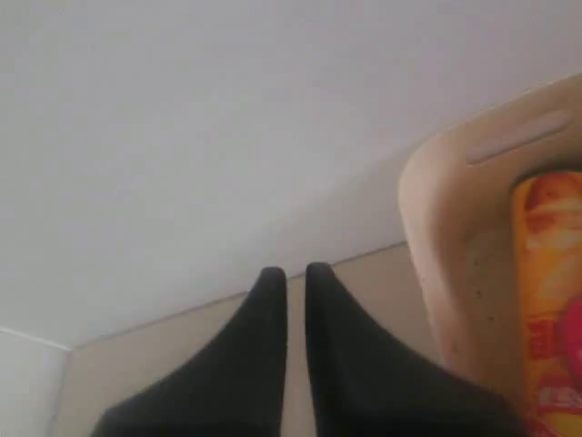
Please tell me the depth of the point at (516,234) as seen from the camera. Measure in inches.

13.6 inches

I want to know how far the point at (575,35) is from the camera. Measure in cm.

27.1 centimeters

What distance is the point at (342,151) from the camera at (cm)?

33.7 centimeters

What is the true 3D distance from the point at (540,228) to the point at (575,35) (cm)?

13.4 centimeters

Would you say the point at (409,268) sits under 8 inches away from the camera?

no

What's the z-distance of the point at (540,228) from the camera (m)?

0.331 meters

